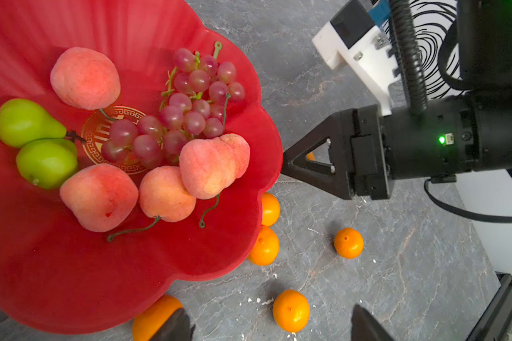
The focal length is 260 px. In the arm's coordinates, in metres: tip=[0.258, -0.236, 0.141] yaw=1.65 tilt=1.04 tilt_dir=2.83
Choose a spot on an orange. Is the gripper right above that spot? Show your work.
Orange: pixel (291, 307)
Spot straight below the gripper: (171, 314)
Error right in the image ≈ 0.093 m
Error up in the image ≈ 0.004 m
Image right, in the arm's axes = (cos(yaw), sin(yaw)) = (cos(1.65), sin(1.65)) = (-0.079, 0.997)
Image up, in the arm's axes = (-sin(yaw), cos(yaw)) = (-0.997, -0.079)
Move = error right * image right + error up * image up = 0.093 * (-0.079, 0.997) + 0.004 * (-0.997, -0.079) = (-0.011, 0.092) m
Target = tip + move = (0.258, -0.236) + (-0.011, 0.092) = (0.247, -0.144) m
Length of the move = sqrt((-0.011)^2 + 0.092^2) = 0.093 m
Lined up (within 0.02 m)? 0.093 >= 0.02, so no
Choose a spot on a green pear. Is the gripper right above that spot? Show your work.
Green pear: pixel (26, 123)
Spot straight below the gripper: (171, 314)
Error right in the image ≈ -0.112 m
Error up in the image ≈ 0.103 m
Image right, in the arm's axes = (cos(yaw), sin(yaw)) = (cos(1.65), sin(1.65)) = (-0.079, 0.997)
Image up, in the arm's axes = (-sin(yaw), cos(yaw)) = (-0.997, -0.079)
Move = error right * image right + error up * image up = -0.112 * (-0.079, 0.997) + 0.103 * (-0.997, -0.079) = (-0.094, -0.120) m
Target = tip + move = (0.258, -0.236) + (-0.094, -0.120) = (0.164, -0.356) m
Length of the move = sqrt((-0.094)^2 + (-0.120)^2) = 0.152 m
Lined up (within 0.02 m)? 0.152 >= 0.02, so no
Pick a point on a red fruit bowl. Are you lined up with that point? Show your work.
Red fruit bowl: pixel (16, 4)
Spot straight below the gripper: (171, 314)
Error right in the image ≈ -0.143 m
Error up in the image ≈ 0.185 m
Image right, in the arm's axes = (cos(yaw), sin(yaw)) = (cos(1.65), sin(1.65)) = (-0.079, 0.997)
Image up, in the arm's axes = (-sin(yaw), cos(yaw)) = (-0.997, -0.079)
Move = error right * image right + error up * image up = -0.143 * (-0.079, 0.997) + 0.185 * (-0.997, -0.079) = (-0.173, -0.157) m
Target = tip + move = (0.258, -0.236) + (-0.173, -0.157) = (0.085, -0.393) m
Length of the move = sqrt((-0.173)^2 + (-0.157)^2) = 0.234 m
Lined up (within 0.02 m)? 0.234 >= 0.02, so no
